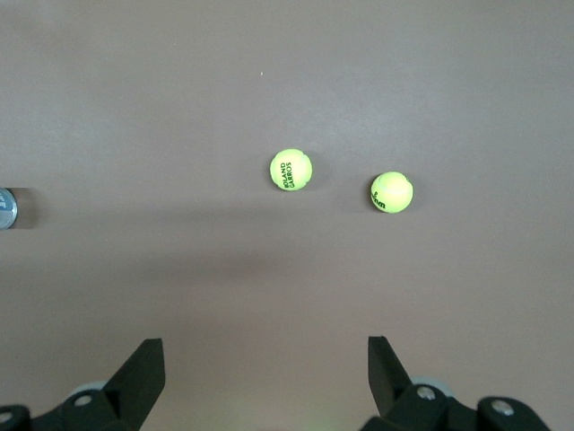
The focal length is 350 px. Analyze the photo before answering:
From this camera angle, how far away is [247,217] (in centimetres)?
62.4

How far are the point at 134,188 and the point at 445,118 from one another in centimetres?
55.7

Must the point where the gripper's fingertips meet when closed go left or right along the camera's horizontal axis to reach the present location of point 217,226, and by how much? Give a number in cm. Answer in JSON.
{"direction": "left", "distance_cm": 11.8}

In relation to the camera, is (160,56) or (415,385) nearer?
(415,385)

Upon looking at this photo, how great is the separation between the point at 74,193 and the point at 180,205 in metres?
0.19

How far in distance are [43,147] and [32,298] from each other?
28.8cm

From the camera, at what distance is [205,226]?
628 millimetres

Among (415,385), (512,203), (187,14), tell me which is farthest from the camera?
(512,203)

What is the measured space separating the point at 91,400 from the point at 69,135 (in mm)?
632

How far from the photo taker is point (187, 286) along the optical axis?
648 millimetres

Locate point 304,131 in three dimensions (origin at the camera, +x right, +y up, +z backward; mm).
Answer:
(27, 147, -598)

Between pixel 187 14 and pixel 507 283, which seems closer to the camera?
pixel 187 14

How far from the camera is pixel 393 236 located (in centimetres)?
62.4

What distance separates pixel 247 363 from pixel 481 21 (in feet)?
2.39

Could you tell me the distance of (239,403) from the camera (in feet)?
2.25

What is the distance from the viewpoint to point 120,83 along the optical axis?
590 mm

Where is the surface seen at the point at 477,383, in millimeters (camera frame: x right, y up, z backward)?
(366, -324, -667)

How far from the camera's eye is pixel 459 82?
57.8cm

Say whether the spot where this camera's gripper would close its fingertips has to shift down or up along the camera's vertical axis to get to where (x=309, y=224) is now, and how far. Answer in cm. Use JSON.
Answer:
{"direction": "up", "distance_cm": 4.7}

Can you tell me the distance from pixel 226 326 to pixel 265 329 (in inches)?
2.90

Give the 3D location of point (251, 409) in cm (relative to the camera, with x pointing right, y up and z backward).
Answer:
(-7.5, -38.4, -68.7)

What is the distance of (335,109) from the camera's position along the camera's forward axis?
1.936 feet

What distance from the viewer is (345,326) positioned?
654 mm

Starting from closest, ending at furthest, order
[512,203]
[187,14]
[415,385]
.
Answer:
[415,385], [187,14], [512,203]

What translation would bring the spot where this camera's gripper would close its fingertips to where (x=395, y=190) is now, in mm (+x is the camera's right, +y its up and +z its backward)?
(181, 101, -387)

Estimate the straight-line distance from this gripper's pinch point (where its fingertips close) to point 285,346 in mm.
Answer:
533
